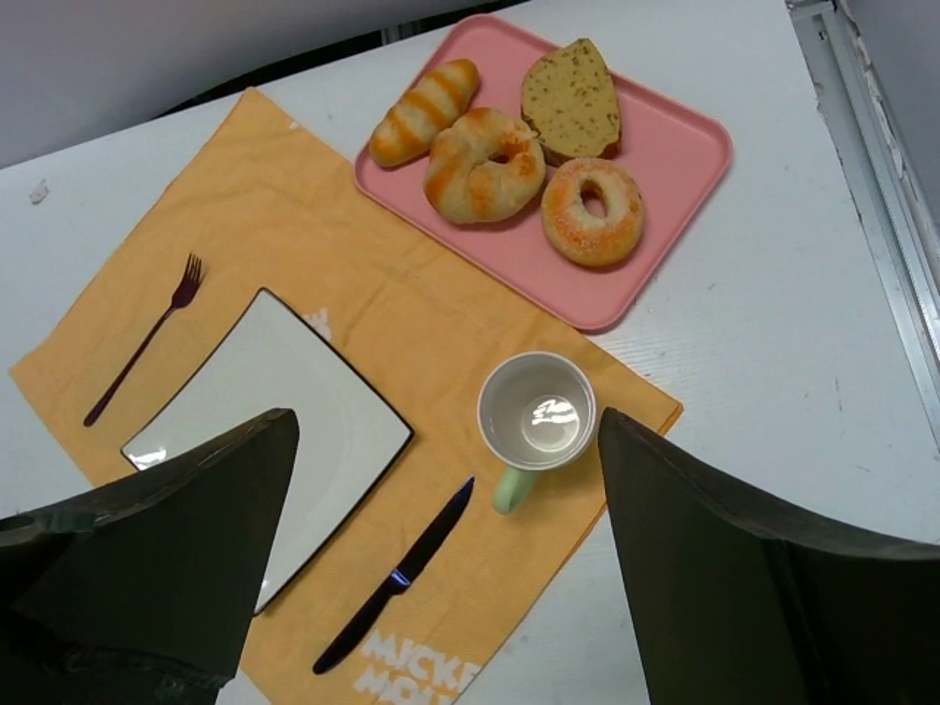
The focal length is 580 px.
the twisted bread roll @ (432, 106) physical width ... 1.9 in.
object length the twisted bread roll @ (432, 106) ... 5.2 in.
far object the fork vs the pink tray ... The fork.
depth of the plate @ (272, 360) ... 21.6 in.
